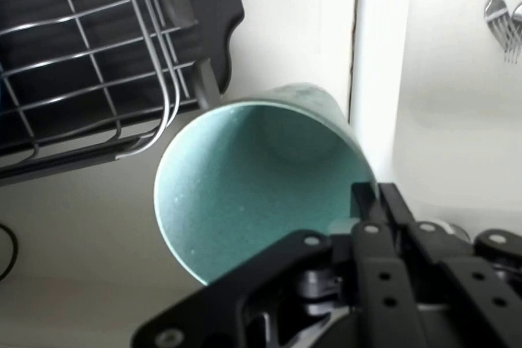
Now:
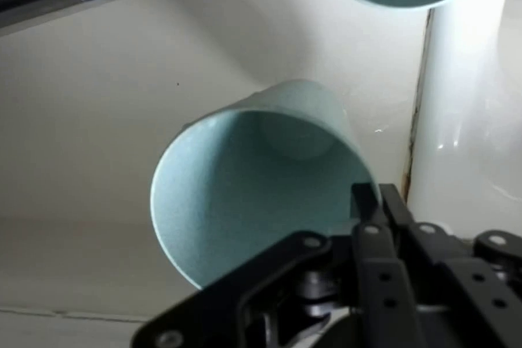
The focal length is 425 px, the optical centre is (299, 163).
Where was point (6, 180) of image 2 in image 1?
[43, 249]
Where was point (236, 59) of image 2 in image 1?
hidden
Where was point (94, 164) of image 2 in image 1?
[110, 239]
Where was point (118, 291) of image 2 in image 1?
[122, 337]
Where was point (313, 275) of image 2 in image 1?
on the gripper
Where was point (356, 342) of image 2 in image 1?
on the gripper
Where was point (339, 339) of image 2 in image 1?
on the gripper
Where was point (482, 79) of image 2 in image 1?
hidden
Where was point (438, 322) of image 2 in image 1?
on the gripper
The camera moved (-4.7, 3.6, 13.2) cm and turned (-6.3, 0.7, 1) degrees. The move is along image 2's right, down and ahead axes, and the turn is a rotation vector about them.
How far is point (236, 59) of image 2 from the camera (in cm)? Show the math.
Same point in image 1: hidden, so can't triangulate
Depth ≈ 31.2 cm
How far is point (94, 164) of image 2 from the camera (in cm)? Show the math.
Same point in image 1: (110, 239)
Lens distortion: small
With the camera's turn undone = (110, 239) rotated by (6.3, -0.7, -1) degrees = (107, 195)
Disparity in y = 195 - 164 = 31 px
Pixels from centre = 195 - 163 = 32 px
Depth = (focal length * move down - pixels from centre * move ahead) / disparity = (425 * 3.6 - 32 * 13.2) / 31 = (1530 - 422.4) / 31 = 1107.6 / 31 = 35.7 cm
